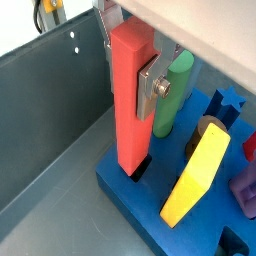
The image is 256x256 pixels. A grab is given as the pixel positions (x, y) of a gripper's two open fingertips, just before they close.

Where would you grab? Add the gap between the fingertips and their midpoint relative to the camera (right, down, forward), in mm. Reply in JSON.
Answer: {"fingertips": [[177, 155], [215, 190]], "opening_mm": 43, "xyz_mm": [72, 34, 158]}

